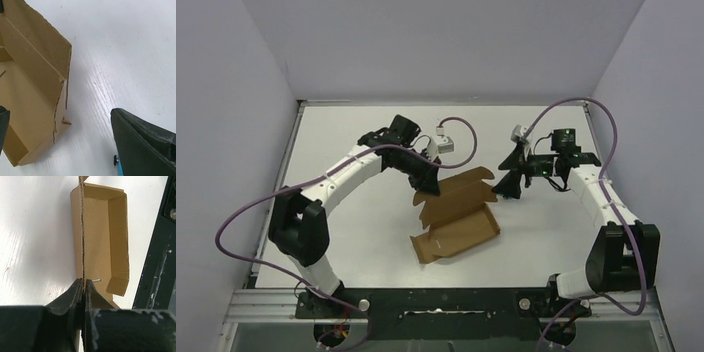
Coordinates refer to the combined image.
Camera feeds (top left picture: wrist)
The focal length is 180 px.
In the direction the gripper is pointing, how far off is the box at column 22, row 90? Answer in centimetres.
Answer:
14.5
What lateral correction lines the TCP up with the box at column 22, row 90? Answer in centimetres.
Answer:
left: 7.7
